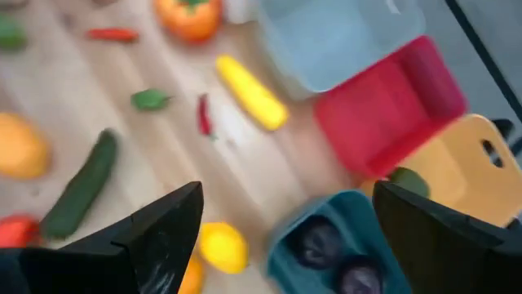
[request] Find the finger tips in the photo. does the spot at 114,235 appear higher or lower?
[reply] lower
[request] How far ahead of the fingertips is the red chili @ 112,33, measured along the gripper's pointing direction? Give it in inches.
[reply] around 10.2 in
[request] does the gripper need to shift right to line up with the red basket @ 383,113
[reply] yes
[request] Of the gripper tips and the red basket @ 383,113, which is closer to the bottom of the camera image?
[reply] the gripper tips
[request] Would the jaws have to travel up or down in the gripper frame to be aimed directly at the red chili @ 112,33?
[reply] up
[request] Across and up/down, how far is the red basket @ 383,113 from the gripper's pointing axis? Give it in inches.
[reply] right by 6.8 in, down by 1.4 in
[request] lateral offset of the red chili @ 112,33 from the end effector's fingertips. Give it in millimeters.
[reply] left by 200 mm
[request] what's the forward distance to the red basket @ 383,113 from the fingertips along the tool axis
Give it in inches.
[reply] around 12.0 in
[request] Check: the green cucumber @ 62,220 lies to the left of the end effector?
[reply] yes
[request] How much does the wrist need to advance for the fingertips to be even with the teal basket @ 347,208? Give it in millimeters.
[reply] around 207 mm
